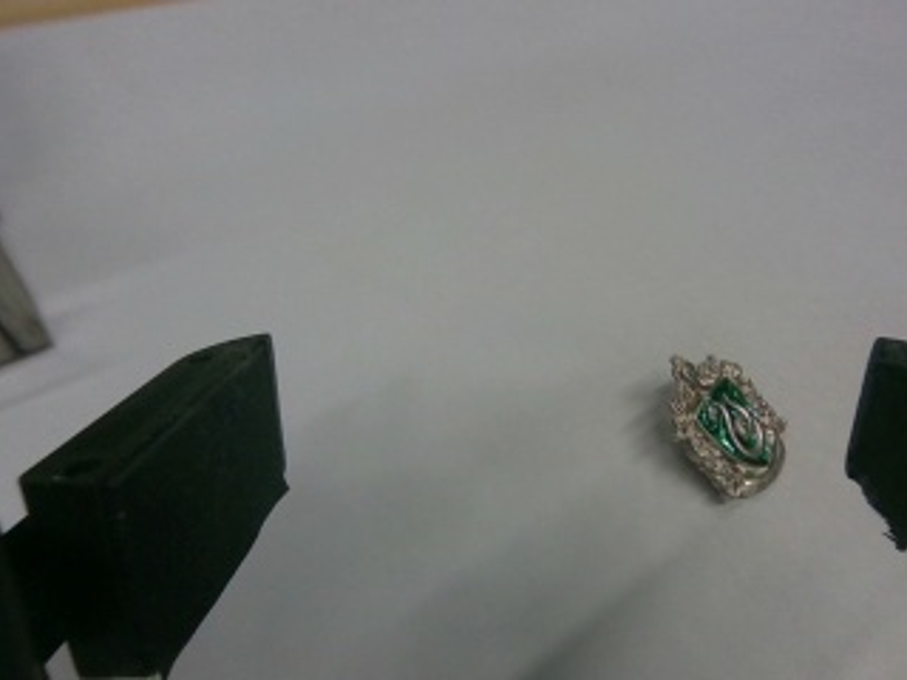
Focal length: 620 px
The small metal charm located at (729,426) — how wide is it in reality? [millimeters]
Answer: Side to side, the width of the small metal charm located at (729,426) is about 38 mm.
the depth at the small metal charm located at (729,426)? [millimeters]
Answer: The range from the camera to the small metal charm located at (729,426) is 155 mm.
